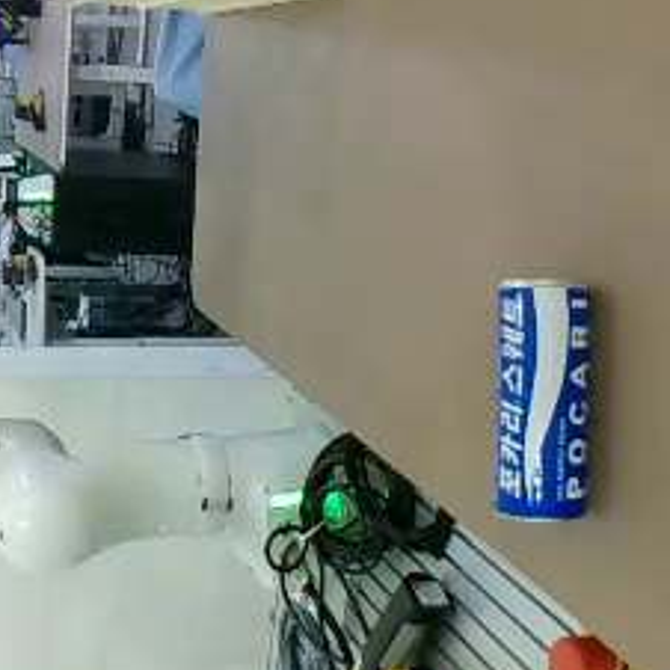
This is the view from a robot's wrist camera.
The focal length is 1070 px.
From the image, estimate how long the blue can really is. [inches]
5.1
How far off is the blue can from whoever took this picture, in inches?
22.2
